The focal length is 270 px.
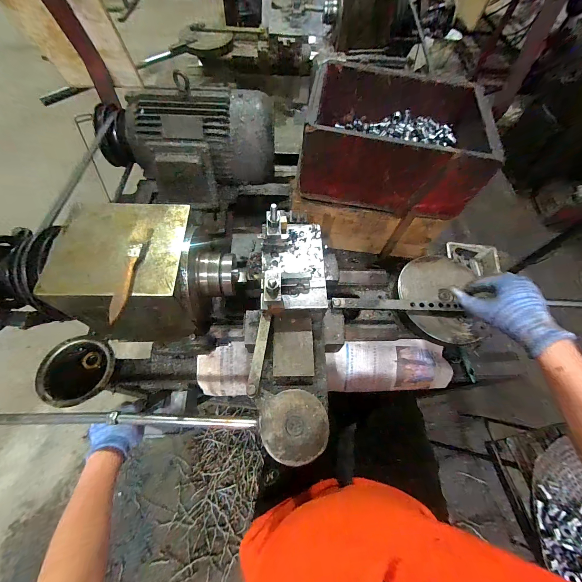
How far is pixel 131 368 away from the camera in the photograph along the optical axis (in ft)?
1.997

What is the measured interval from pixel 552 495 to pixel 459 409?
712mm

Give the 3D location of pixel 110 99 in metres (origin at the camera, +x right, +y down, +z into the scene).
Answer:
(-0.484, -0.515, 0.738)

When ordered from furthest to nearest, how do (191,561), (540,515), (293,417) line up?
(191,561) > (540,515) > (293,417)

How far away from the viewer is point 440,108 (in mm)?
620

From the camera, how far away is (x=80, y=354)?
1.820ft

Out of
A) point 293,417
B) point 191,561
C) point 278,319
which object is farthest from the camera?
point 191,561

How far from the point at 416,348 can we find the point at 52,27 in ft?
3.438

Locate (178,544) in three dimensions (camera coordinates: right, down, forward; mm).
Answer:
(-414, 935, 1012)

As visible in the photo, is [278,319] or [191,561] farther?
[191,561]

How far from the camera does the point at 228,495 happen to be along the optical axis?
1.058 meters

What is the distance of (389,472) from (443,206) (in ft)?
1.784

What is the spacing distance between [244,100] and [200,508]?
134.6 cm

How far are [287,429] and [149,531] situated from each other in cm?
106.6

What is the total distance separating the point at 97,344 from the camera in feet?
1.842

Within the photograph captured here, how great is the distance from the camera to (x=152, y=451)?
3.704ft

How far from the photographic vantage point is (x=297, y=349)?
46.6cm

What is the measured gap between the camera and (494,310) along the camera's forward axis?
1.197ft

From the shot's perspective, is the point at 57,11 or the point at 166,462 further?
the point at 166,462

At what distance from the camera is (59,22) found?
0.586 m

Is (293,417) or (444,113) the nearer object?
(293,417)

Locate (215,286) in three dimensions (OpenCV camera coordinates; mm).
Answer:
(-118, -7, 426)

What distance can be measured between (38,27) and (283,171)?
1.956 ft
